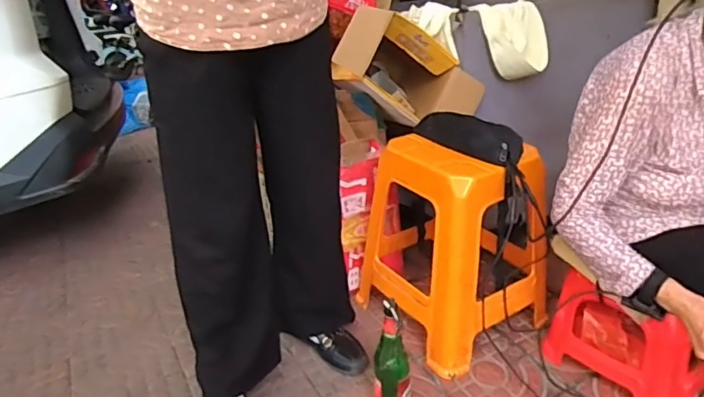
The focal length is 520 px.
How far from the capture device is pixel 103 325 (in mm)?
1466

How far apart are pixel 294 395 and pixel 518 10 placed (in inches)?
44.48

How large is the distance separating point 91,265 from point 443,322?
1.25m

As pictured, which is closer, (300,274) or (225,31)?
(225,31)

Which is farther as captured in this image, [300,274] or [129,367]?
[129,367]

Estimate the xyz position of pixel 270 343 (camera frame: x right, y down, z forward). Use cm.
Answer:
(-17.5, 30.4, 113.2)

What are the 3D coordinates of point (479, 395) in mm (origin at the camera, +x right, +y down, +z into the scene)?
(272, 421, 1181)

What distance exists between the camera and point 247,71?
884mm

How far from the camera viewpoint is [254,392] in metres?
1.18

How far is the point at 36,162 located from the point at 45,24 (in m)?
0.98

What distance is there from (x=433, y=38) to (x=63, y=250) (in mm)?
1521

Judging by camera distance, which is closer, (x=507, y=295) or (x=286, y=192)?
(x=286, y=192)

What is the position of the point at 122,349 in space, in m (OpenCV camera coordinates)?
(-0.584, 0.380, 1.336)

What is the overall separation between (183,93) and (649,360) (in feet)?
3.39

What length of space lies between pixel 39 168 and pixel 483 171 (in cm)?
134.5

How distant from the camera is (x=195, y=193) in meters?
0.98

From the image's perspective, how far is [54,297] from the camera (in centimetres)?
161.6

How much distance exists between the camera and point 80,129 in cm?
163.1

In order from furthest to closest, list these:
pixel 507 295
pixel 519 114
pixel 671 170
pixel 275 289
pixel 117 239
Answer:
1. pixel 117 239
2. pixel 519 114
3. pixel 507 295
4. pixel 275 289
5. pixel 671 170

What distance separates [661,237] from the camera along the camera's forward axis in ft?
3.19

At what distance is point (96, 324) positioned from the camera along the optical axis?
57.67 inches

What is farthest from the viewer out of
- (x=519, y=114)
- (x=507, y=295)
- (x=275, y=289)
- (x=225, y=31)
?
(x=519, y=114)

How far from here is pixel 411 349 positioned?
128.3 centimetres
